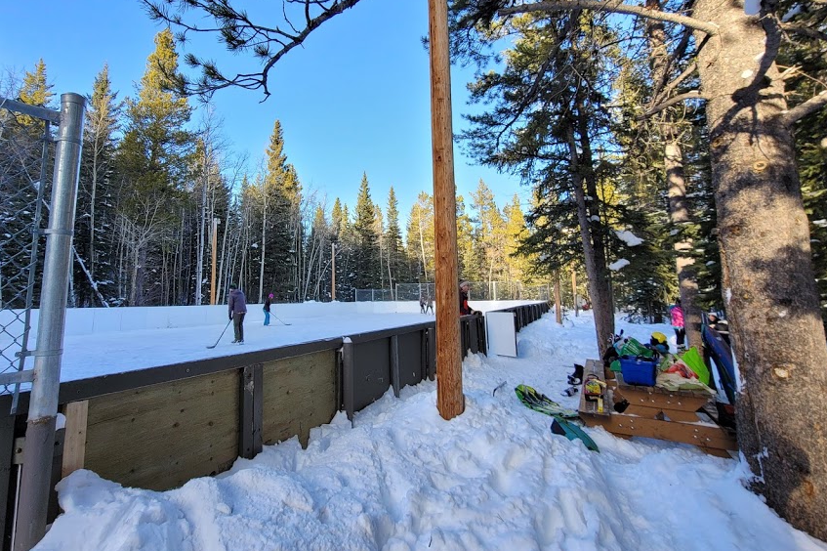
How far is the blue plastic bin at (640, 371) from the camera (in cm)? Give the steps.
Edges: (620, 371), (656, 371)
Actual size ≈ 36.6 cm
Apparent size = 656 - 620 = 36 px
Focal length ≈ 430 px
Depth = focal length * actual size / apparent size = 430 * 36.6 / 36 = 437.2 cm
